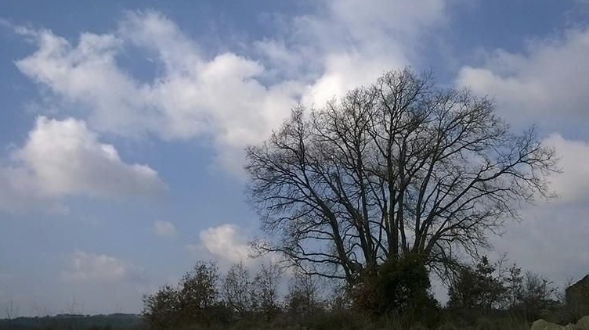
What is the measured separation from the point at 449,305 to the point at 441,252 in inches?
285

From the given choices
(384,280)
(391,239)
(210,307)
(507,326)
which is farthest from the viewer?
(391,239)

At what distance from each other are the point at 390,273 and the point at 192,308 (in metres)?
12.0

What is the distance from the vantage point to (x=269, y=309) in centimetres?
3558

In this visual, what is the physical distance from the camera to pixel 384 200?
132 feet

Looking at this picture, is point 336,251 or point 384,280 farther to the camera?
point 336,251

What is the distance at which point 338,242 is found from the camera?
131ft

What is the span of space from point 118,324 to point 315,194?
15.5 meters

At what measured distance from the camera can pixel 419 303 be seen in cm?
2346

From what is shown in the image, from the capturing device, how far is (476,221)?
37.5 m

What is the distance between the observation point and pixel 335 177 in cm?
4096

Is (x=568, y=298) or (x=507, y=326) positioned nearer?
(x=507, y=326)

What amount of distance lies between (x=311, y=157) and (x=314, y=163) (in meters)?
0.41

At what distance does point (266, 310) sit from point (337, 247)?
22.2 feet

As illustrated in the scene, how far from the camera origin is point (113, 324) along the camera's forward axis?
30.0m

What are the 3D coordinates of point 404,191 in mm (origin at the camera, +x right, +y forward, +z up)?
(6831, 39587, -1630)

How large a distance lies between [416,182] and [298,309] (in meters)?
11.6

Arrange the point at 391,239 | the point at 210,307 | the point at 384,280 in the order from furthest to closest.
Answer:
the point at 391,239 > the point at 210,307 > the point at 384,280

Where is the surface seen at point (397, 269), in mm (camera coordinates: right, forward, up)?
(3932, 24324, -3991)

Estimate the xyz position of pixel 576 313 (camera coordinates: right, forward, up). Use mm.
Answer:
(8709, 19629, -4590)

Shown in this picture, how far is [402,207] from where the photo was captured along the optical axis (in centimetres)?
3977

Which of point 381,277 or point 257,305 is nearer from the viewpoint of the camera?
point 381,277

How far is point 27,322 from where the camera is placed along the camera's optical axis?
27.2 meters
